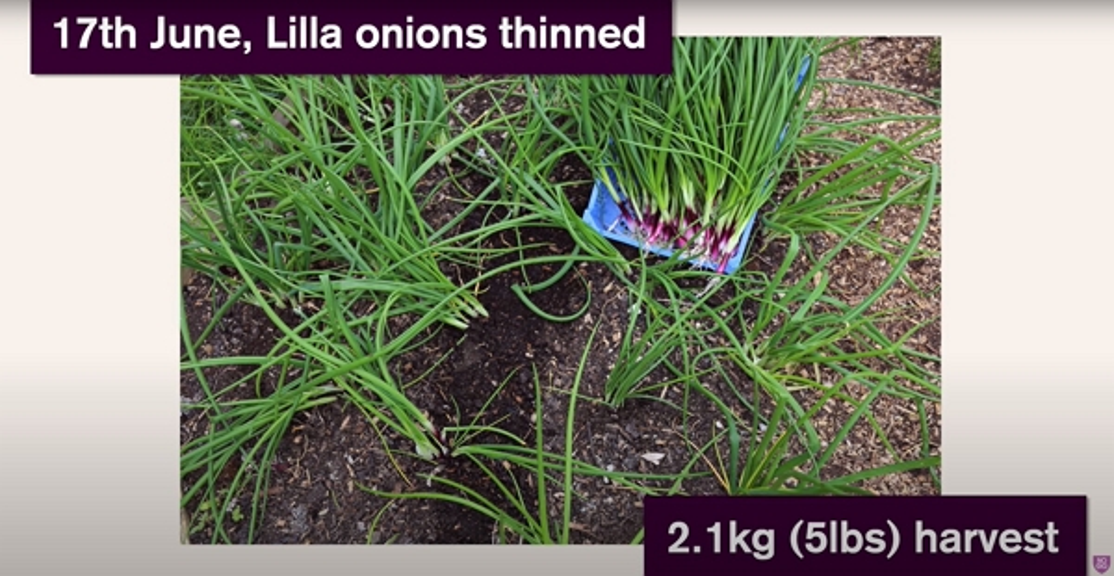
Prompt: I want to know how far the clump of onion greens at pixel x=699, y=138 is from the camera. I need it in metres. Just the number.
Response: 1.87

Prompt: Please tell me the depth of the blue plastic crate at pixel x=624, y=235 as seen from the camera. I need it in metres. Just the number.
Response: 1.89

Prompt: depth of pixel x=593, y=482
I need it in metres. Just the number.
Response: 1.77

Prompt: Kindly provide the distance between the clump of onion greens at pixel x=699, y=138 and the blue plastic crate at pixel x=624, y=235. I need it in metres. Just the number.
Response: 0.20

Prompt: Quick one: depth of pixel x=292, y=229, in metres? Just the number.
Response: 1.82

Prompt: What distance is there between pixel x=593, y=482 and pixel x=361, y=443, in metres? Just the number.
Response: 0.38

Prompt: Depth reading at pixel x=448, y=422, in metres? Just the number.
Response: 1.80

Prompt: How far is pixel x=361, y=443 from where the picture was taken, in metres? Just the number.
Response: 1.80

